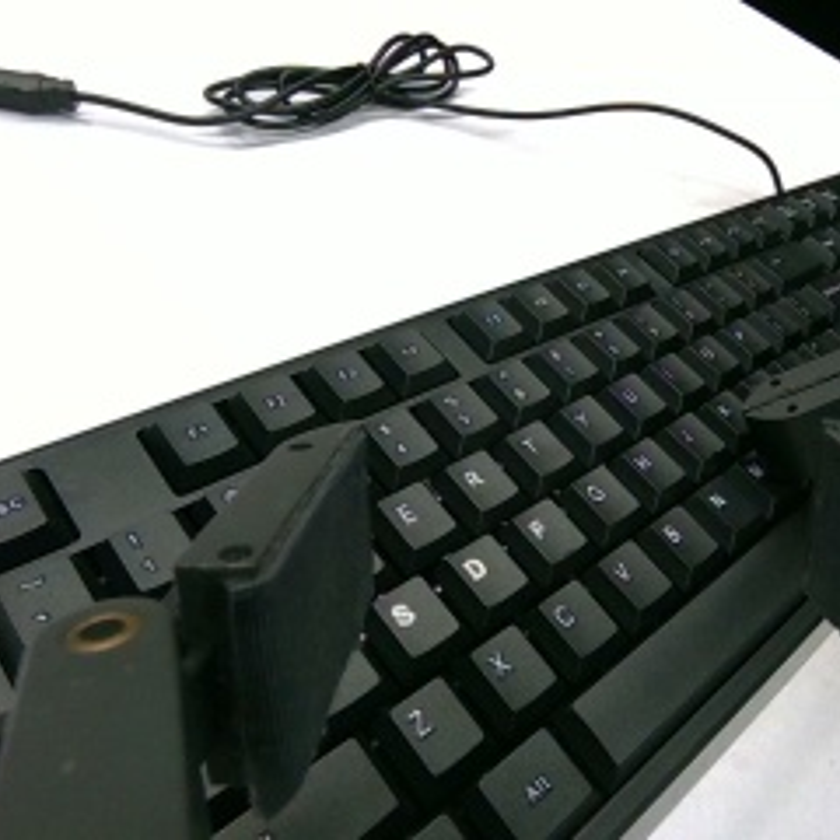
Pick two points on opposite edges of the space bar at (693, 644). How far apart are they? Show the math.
Real size ≈ 1.6 cm
Edge pixels: (673, 624), (727, 678)
Apparent size = √((727 - 673)² + (678 - 624)²) = 76 px
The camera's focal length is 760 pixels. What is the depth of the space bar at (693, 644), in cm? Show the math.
Depth = focal length · real size / apparent size = 760 · 1.6 / 76 = 16.0 cm
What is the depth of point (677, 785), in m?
0.161
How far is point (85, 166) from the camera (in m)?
0.247
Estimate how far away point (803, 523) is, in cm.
19.9
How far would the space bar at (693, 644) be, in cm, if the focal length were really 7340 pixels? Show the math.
Depth = focal length · real size / apparent size = 7340 · 1.6 / 76 = 154.5 cm
